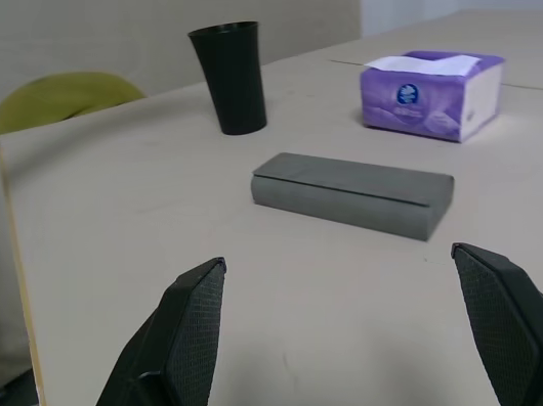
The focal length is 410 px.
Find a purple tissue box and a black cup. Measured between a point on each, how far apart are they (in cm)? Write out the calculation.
Purple tissue box: at (439, 106), depth ≈ 39.8 cm
Black cup: at (226, 46), depth ≈ 43.9 cm
Difference in the image plane ≈ 23.3 cm
Depth difference = 43.9 - 39.8 = 4.1 cm
Total distance = √(difference in the image plane² + depth difference²) = √(23.3² + 4.1²) = 23.7 cm
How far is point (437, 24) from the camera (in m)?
1.011
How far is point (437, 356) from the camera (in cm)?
20.2
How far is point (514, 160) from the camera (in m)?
0.362
